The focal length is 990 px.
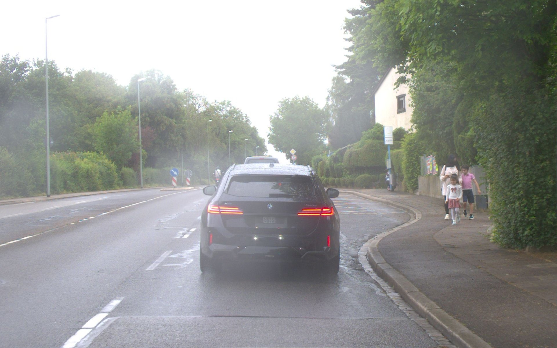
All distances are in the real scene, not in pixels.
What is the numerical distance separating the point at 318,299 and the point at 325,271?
1.59ft

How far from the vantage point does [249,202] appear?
1229cm

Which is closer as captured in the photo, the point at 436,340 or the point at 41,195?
the point at 436,340

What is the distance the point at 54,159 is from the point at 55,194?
314 cm

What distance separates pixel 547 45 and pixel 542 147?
2068 mm

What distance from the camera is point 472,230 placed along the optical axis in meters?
20.5

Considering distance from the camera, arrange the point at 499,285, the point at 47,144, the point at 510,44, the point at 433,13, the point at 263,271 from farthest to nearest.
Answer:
1. the point at 47,144
2. the point at 510,44
3. the point at 433,13
4. the point at 263,271
5. the point at 499,285

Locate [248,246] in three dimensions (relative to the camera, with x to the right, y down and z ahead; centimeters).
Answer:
(-35, 94, 1228)

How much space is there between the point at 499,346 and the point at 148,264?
8121mm

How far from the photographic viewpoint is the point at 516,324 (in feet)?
29.1

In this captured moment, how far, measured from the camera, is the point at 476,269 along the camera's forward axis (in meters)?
13.1

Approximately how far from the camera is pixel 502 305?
10.0m

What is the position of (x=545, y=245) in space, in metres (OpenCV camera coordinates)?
(3.92, 1.09, 14.50)

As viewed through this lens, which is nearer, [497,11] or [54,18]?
[497,11]

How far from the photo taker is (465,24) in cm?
1464

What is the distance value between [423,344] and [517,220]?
6.60 meters

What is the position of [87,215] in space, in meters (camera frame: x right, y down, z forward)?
(-5.55, 1.32, 29.14)

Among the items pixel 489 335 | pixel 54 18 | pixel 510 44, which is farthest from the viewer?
pixel 54 18

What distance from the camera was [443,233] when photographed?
20.0 metres

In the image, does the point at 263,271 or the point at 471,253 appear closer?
the point at 263,271

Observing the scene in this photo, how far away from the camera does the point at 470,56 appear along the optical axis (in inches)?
627

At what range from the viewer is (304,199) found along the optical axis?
12359 mm

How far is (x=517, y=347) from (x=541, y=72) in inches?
323
